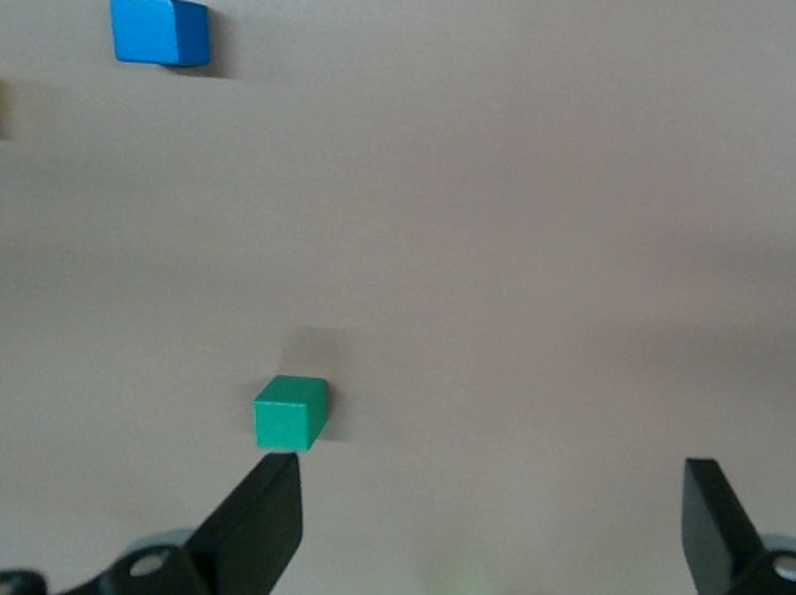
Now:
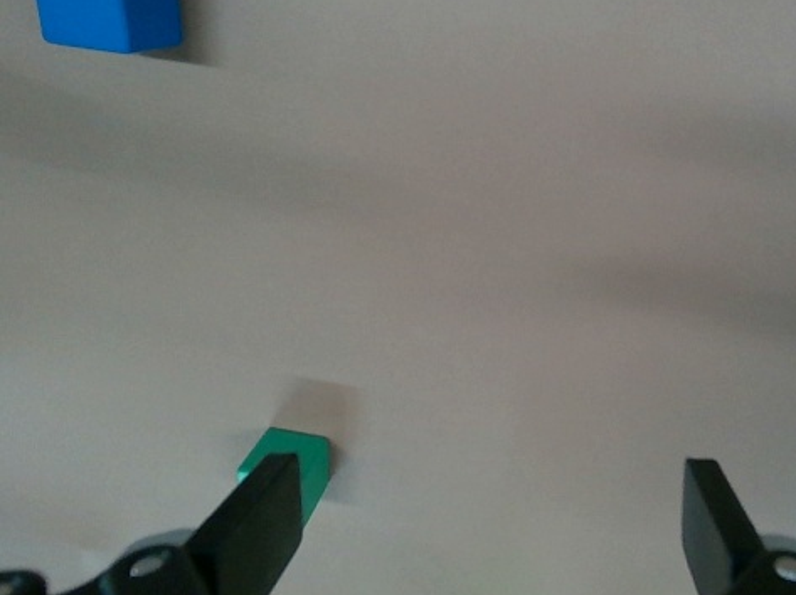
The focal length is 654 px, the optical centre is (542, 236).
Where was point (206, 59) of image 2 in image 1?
[226, 74]
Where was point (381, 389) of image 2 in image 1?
[367, 329]
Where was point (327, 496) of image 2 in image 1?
[324, 435]
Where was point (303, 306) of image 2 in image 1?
[303, 264]
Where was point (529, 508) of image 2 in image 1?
[494, 425]
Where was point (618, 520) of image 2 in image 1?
[568, 427]
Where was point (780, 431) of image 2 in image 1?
[682, 329]
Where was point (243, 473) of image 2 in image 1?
[259, 402]
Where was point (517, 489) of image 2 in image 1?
[483, 409]
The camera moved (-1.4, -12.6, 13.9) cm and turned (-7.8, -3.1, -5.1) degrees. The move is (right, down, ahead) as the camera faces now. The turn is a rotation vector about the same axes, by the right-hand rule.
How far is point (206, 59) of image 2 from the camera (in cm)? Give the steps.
In image 1: (226, 74)
Lens distortion: small
Without the rotation = (226, 74) rotated by (7.8, 3.1, 5.1) degrees = (275, -46)
Disparity in y = -46 - 59 = -105 px
Pixels from centre = -46 - 236 = -282 px
Depth = (focal length * move down - pixels from centre * move ahead) / disparity = (654 * (-12.6) - (-282) * 13.9) / (-105) = (-8240.4 - (-3919.8)) / (-105) = -4320.6 / (-105) = 41.1 cm
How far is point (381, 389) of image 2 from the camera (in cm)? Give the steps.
In image 1: (367, 329)
Lens distortion: small
Without the rotation = (367, 329) rotated by (7.8, 3.1, 5.1) degrees = (402, 225)
Disparity in y = 225 - 389 = -164 px
Pixels from centre = 225 - 236 = -11 px
Depth = (focal length * move down - pixels from centre * move ahead) / disparity = (654 * (-12.6) - (-11) * 13.9) / (-164) = (-8240.4 - (-152.9)) / (-164) = -8087.5 / (-164) = 49.3 cm
